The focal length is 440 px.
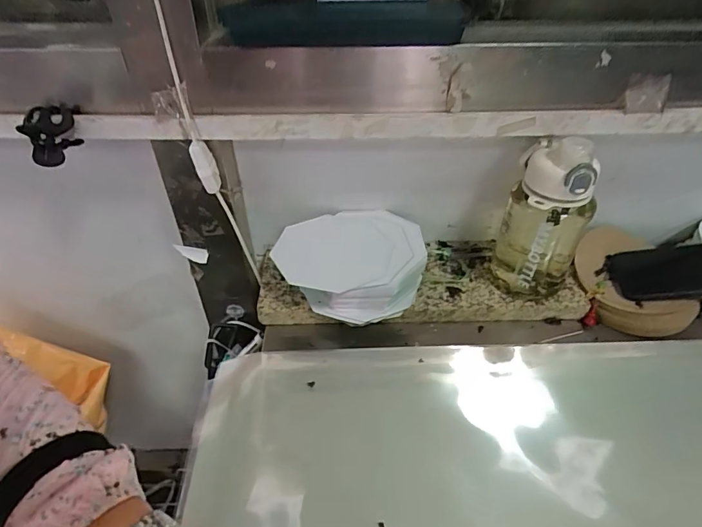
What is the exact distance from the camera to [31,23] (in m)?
0.480

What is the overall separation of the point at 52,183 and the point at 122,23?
0.836 ft

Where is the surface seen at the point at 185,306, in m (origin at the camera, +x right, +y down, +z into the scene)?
(-0.263, 0.069, 0.708)

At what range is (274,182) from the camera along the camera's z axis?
1.871 feet

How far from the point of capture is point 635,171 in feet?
1.943

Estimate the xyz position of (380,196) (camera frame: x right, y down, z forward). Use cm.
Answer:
(3.9, -8.8, 58.8)

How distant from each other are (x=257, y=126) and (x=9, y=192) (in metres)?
0.373

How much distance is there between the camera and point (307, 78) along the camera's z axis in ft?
1.450

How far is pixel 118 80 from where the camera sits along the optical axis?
0.447 meters

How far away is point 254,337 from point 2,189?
37.8 cm

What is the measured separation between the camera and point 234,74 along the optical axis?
43.3 centimetres

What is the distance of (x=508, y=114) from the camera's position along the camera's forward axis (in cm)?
46.6

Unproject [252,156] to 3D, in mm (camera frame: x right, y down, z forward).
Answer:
(-121, -131, 545)

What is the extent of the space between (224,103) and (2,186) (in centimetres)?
34.9

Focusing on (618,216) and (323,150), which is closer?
(323,150)

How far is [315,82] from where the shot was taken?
44.6 centimetres

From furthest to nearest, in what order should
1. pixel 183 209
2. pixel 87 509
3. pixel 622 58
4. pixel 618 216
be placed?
pixel 618 216 → pixel 183 209 → pixel 622 58 → pixel 87 509

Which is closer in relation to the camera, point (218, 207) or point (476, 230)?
point (218, 207)

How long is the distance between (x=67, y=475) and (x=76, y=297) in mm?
528

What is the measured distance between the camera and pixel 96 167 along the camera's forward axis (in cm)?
53.1

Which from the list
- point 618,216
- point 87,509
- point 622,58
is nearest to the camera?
point 87,509

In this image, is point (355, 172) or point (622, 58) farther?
point (355, 172)

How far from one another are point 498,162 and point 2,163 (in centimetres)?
61.6
